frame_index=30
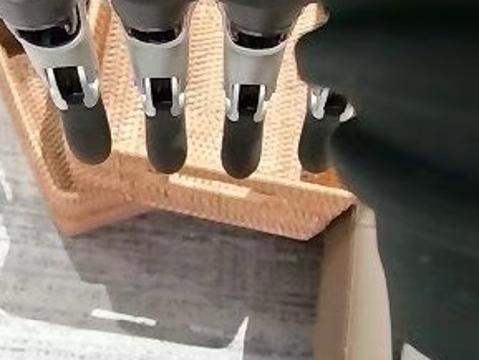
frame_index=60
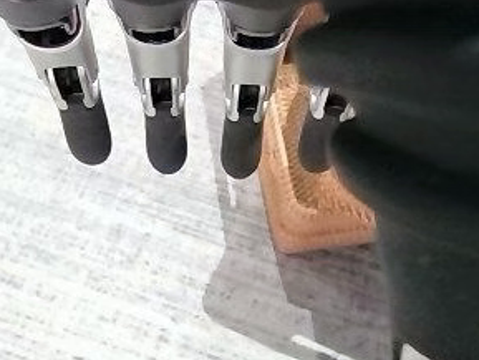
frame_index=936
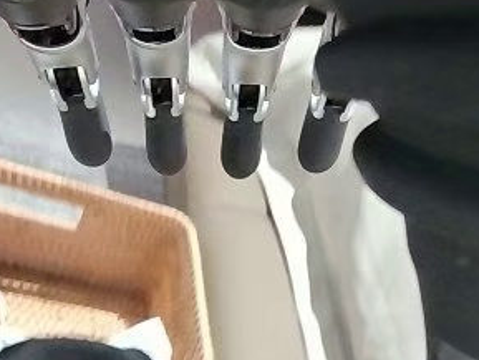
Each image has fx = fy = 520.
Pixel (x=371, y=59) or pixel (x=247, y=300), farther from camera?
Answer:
pixel (x=247, y=300)
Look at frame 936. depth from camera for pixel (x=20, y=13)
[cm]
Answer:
10.8
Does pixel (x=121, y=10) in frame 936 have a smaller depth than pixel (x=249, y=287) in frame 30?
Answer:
Yes
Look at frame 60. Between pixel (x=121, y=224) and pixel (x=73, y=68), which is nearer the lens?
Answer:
pixel (x=73, y=68)
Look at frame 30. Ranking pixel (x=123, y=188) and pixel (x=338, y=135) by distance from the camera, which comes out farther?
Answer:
pixel (x=123, y=188)
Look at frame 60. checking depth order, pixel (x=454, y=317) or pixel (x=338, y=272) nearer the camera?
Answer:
pixel (x=454, y=317)
